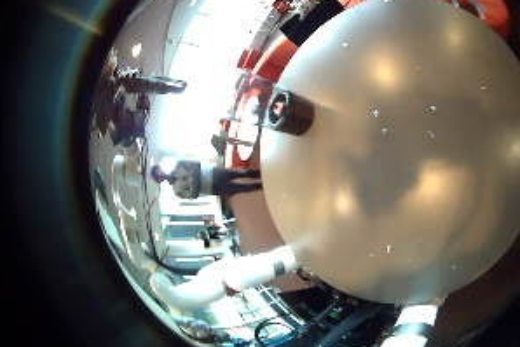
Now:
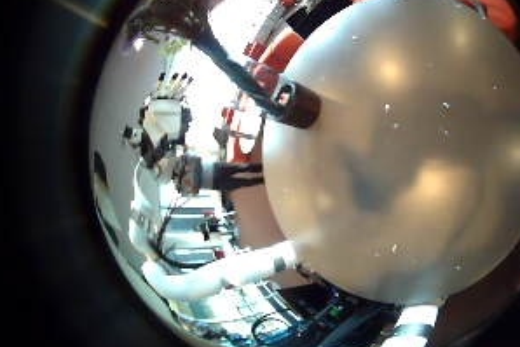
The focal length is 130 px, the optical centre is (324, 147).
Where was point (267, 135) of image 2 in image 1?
[264, 143]
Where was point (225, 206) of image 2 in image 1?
[226, 214]
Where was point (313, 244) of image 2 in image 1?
[312, 248]
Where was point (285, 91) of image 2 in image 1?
[279, 100]
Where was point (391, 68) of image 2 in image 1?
[382, 74]
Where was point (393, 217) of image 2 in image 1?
[389, 219]
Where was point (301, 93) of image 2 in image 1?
[295, 101]
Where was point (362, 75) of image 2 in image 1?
[354, 82]
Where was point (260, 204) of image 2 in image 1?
[260, 210]
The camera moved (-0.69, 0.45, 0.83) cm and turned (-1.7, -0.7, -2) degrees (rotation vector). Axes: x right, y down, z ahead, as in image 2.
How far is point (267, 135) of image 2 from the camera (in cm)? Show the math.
Same point in image 1: (264, 143)
Lens distortion: small
With the camera's turn undone = (264, 143) rotated by (1.7, 0.7, 2) degrees = (266, 137)
Parallax in y = 137 - 135 = 2 px, too small to triangulate
Estimated depth: about 54.3 cm
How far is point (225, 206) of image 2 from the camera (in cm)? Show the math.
Same point in image 1: (226, 214)
Lens distortion: too large to triangulate
Estimated depth: about 378.3 cm
